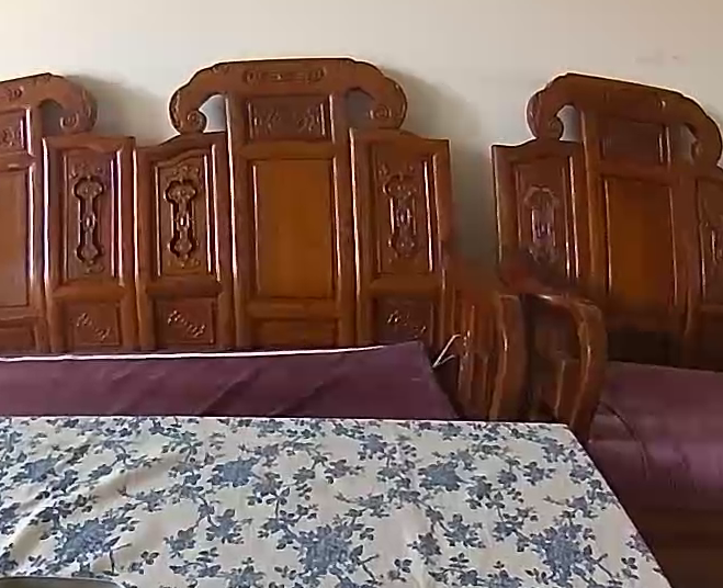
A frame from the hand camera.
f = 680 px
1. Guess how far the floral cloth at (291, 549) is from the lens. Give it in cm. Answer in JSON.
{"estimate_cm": 58.5}
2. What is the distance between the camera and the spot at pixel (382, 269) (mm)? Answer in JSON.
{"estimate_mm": 1504}
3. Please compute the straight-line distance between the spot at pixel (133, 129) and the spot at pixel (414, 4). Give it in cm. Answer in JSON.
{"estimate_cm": 73.2}
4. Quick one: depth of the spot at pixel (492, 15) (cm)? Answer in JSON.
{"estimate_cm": 152.7}
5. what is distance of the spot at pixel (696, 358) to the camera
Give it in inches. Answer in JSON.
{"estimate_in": 59.7}
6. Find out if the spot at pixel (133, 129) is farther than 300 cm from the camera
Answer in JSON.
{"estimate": false}
